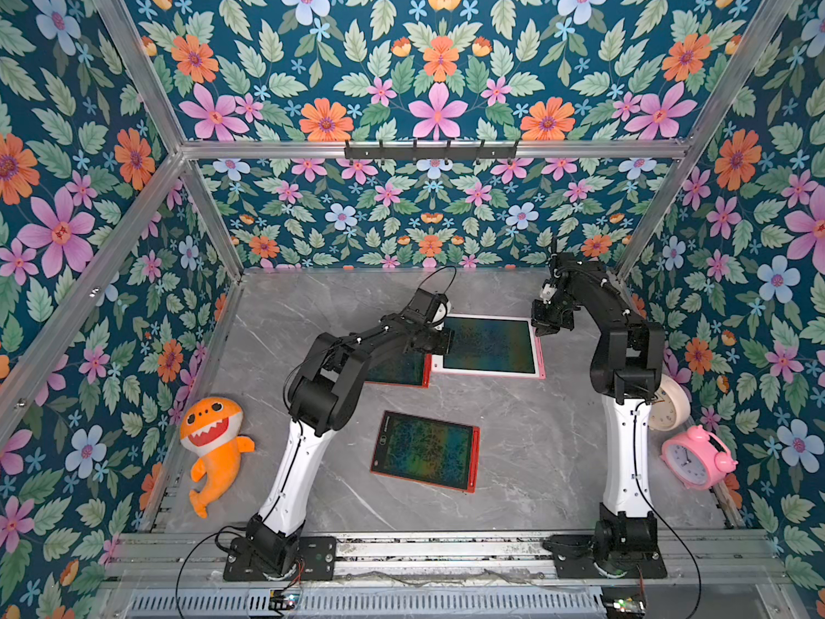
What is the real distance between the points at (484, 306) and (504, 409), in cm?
31.1
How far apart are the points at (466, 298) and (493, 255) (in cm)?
16.8
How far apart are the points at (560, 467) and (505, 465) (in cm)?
11.5
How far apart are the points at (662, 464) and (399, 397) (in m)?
0.587
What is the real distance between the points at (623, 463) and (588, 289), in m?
0.314
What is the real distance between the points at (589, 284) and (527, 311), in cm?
36.2
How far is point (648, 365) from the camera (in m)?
0.662
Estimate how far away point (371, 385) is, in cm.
98.6
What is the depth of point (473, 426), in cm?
91.8
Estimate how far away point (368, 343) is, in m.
0.670
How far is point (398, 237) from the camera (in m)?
1.178
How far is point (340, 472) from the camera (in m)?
0.863
